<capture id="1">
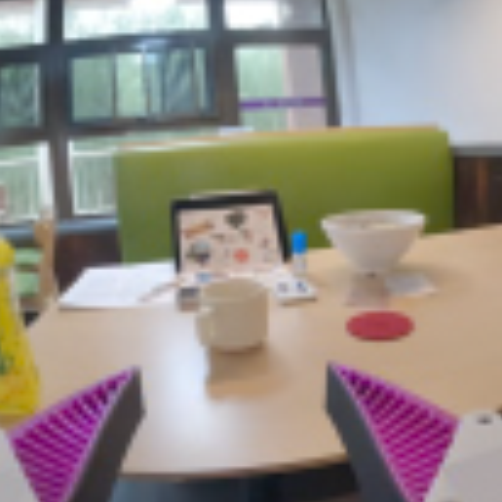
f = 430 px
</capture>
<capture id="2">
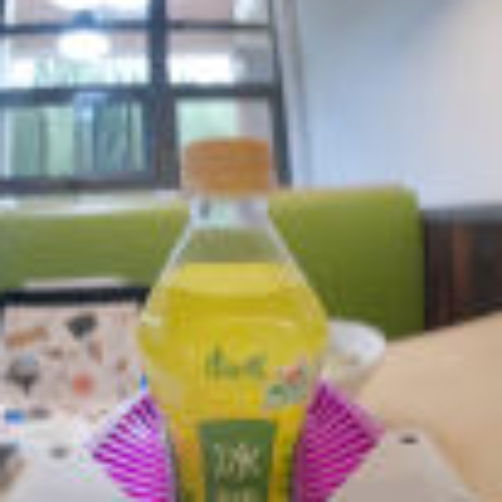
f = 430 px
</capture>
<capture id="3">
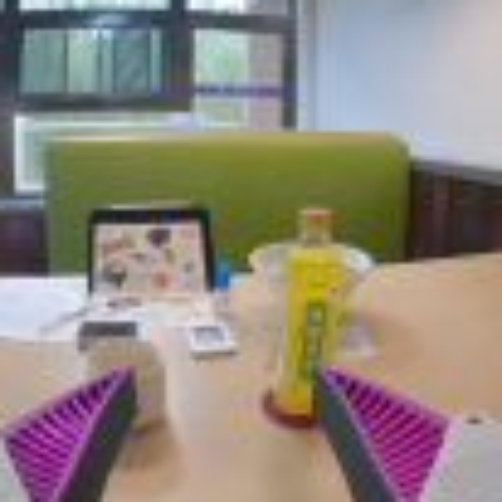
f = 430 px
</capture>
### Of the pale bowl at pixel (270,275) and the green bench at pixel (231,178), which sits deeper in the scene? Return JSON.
{"value": "green bench"}

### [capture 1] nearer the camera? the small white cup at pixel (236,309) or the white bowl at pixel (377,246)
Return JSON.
{"value": "small white cup"}

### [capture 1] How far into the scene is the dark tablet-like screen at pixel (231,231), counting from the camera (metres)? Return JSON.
{"value_m": 0.96}

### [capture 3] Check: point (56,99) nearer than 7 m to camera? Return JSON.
{"value": true}

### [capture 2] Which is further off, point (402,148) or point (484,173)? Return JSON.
{"value": "point (402,148)"}

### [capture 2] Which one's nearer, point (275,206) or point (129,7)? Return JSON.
{"value": "point (275,206)"}

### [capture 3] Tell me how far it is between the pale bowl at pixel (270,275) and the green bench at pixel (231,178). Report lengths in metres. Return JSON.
{"value_m": 0.83}

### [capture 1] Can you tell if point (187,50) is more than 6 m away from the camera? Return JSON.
{"value": false}

